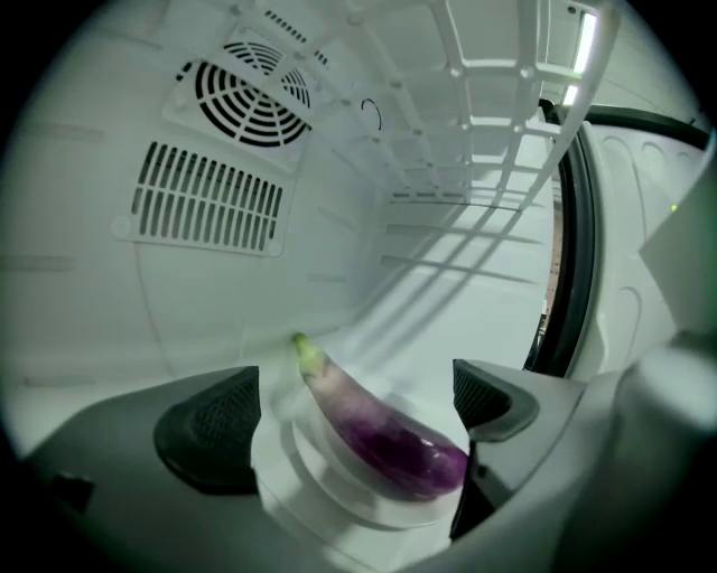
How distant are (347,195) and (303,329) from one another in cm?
13.6

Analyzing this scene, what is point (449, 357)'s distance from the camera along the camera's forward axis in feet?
0.530

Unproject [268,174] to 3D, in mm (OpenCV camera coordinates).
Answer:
(-58, -71, 89)

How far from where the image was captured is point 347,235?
16.9 cm

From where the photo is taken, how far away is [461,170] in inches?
6.05

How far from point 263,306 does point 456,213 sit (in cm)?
20.0

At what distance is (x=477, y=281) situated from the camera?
5.93 inches

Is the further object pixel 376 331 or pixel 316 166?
pixel 376 331

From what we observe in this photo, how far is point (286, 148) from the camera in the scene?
0.293 feet

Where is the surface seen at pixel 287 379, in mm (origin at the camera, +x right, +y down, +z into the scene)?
(-70, 91, 143)

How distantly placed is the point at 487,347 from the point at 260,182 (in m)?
0.234

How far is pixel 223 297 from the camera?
0.284 ft

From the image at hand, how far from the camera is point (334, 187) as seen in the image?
0.138 metres

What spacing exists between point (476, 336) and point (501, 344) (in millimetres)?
26

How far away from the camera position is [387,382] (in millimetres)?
198

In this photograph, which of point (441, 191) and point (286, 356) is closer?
point (286, 356)
